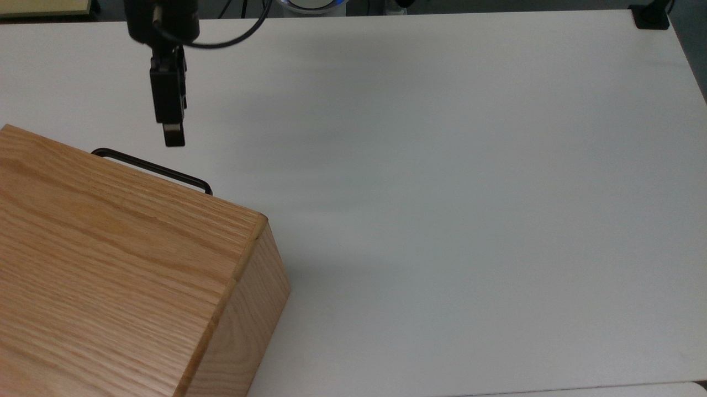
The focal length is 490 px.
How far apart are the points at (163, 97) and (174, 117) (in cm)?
2.5
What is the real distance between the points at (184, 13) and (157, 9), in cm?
2.7
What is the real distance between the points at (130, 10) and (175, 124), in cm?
12.4
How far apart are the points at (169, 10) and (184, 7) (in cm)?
1.6
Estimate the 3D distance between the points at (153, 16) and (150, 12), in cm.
0.4
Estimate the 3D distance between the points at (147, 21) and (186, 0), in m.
0.04
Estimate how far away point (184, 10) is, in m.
0.51
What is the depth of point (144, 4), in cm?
48.7
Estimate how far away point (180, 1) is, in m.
0.50
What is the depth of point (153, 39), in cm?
50.9
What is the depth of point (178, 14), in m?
0.50
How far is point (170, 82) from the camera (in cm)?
50.9
